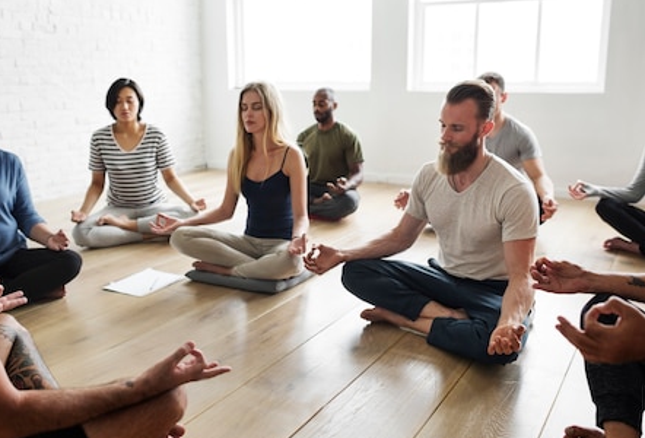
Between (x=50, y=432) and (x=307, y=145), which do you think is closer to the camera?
(x=50, y=432)

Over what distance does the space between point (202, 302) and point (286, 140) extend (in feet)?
3.08

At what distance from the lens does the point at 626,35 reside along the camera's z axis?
554 cm

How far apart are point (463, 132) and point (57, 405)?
1.70 m

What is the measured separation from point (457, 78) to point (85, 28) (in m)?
3.63

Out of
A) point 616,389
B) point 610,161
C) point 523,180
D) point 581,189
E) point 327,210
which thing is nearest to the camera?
point 616,389

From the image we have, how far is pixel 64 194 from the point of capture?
20.1ft

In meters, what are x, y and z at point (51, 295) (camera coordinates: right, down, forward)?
(-1.35, 0.38, 3.21)

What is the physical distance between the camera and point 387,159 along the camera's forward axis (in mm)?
6763

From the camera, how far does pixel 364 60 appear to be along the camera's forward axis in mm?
6882

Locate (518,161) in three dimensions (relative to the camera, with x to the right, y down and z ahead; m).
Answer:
(1.33, -0.39, 4.42)

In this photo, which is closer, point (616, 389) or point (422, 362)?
point (616, 389)

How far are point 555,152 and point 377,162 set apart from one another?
176 centimetres

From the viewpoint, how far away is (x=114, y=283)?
343 cm

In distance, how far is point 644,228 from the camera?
396 centimetres

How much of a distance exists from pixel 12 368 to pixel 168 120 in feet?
19.3

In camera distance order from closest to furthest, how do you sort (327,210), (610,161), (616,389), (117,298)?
(616,389), (117,298), (327,210), (610,161)

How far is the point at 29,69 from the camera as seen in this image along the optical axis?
5.61 metres

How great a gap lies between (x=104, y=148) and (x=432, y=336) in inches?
104

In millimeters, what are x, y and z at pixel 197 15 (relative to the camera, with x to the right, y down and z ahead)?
(-1466, -2391, 7559)

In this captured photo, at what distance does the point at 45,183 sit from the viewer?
591 centimetres

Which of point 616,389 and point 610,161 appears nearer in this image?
point 616,389

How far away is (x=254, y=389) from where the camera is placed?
2.27 m
